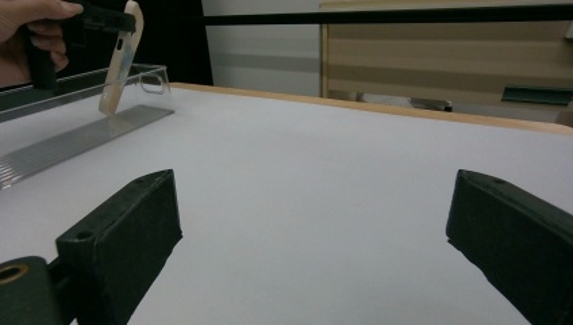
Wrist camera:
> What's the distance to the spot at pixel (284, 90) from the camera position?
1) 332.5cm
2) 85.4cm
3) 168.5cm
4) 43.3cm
3) 168.5cm
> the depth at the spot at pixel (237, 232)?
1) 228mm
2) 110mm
1) 228mm
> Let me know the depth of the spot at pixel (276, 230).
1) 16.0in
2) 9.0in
2) 9.0in
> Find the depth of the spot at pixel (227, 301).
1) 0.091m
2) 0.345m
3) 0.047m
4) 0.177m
4) 0.177m
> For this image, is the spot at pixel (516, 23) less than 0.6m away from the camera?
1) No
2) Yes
1) No
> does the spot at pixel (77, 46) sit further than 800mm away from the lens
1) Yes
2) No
2) No
